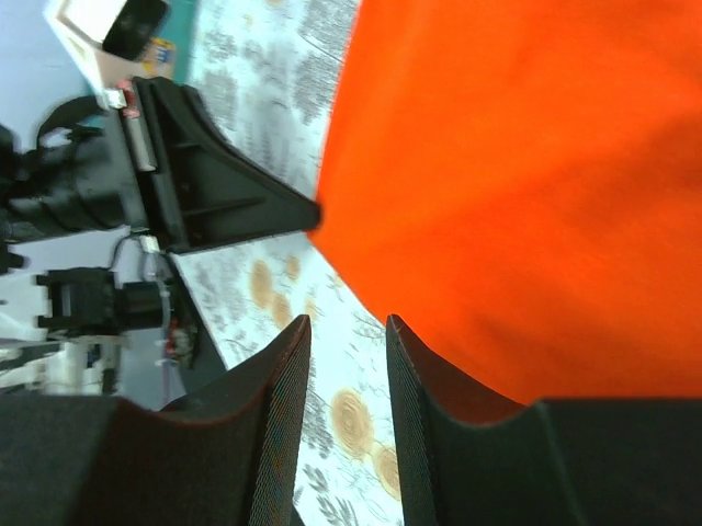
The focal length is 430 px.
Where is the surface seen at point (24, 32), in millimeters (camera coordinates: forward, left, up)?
(578, 442, 319)

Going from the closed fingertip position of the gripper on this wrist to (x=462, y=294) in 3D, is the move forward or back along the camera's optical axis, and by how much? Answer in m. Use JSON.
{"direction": "forward", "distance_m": 0.028}

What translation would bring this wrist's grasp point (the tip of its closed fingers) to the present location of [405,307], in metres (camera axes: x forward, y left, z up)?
(0.054, -0.027, 0.001)

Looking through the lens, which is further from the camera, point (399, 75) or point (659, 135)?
point (399, 75)

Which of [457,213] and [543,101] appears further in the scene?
[457,213]

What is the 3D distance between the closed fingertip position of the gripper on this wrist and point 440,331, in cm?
5.5

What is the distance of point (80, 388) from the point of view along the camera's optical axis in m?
1.351

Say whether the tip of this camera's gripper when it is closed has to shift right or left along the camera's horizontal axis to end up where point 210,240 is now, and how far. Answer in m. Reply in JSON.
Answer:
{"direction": "left", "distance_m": 0.083}

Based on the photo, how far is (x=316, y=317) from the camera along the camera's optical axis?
29.0 centimetres

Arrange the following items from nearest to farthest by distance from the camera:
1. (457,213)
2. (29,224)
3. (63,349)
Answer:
(457,213) → (29,224) → (63,349)

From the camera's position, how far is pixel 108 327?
49.6 cm

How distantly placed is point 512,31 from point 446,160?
0.167ft

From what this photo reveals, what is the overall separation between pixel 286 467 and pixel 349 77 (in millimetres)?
195

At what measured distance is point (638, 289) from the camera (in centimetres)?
12.8

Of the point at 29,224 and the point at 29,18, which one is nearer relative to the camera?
the point at 29,224

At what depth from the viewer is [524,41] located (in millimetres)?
147

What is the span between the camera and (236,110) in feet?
1.287

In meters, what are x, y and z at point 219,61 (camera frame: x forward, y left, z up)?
(0.422, 0.130, 0.204)

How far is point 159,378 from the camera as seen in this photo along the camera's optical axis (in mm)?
661

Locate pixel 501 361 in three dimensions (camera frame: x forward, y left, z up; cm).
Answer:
(16.8, -5.9, -3.6)

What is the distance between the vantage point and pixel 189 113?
9.62 inches

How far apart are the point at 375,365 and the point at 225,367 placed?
23.9 cm

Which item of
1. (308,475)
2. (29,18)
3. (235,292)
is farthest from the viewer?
(29,18)

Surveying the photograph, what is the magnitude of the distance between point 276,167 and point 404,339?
245mm

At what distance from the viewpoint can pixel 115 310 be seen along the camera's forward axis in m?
0.500

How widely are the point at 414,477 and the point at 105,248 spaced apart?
0.837m

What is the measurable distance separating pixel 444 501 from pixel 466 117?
0.475 feet
